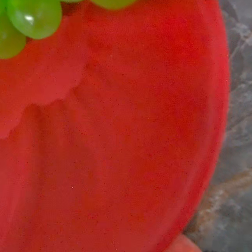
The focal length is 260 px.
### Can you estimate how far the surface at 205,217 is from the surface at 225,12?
7.6 cm

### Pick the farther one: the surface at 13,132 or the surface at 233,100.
the surface at 13,132

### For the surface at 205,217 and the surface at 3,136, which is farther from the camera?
the surface at 3,136

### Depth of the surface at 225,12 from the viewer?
9.7 cm

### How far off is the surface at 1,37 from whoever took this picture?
10.4 cm

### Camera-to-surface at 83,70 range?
11.4 cm

